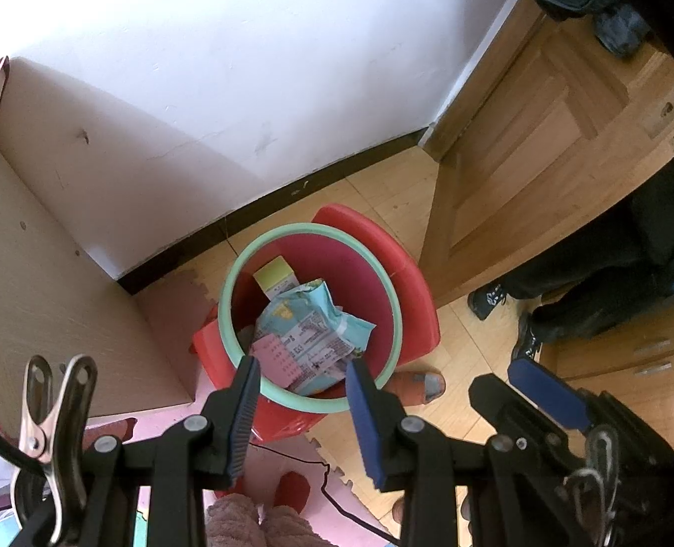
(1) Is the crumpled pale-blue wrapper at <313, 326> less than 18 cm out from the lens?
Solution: no
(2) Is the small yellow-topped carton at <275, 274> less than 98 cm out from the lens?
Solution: yes
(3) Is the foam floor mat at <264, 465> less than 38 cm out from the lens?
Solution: no
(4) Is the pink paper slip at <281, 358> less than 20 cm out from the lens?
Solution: no
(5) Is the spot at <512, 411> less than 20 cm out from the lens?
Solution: yes
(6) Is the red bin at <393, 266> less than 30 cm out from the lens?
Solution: no
